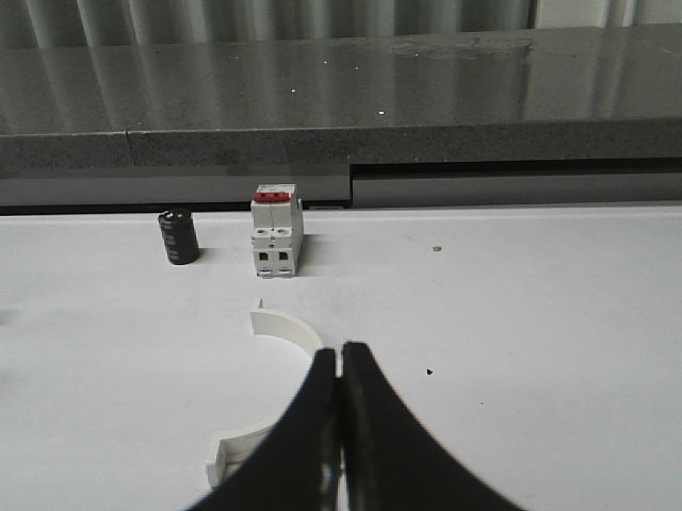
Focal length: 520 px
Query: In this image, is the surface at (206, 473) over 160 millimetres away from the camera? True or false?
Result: True
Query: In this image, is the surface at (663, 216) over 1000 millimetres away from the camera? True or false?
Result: False
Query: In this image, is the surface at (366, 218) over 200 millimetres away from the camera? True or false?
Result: True
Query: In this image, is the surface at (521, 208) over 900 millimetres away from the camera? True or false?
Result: False
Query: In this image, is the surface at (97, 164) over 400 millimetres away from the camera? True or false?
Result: True
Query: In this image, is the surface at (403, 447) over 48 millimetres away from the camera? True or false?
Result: True
